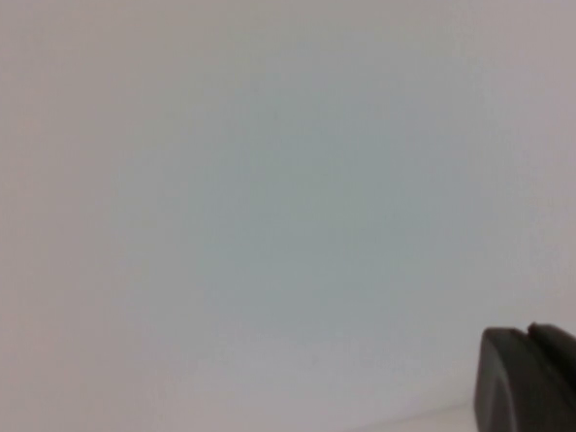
[INFO] line length the spot at column 136, row 315 to the spot at column 206, row 229 (cm): 9.8
[INFO] point-to-point distance the spot at column 536, row 86–the spot at column 245, row 331 (cm): 33.1
[INFO] distance camera to the spot at column 169, row 277 (cm): 50.5
[INFO] range to the spot at column 87, row 419 (cm): 54.5
[INFO] distance the spot at column 87, row 419 to the spot at column 481, row 35 (cm): 47.8
[INFO] the spot at column 245, row 331 depth (from camera) (cm): 53.7
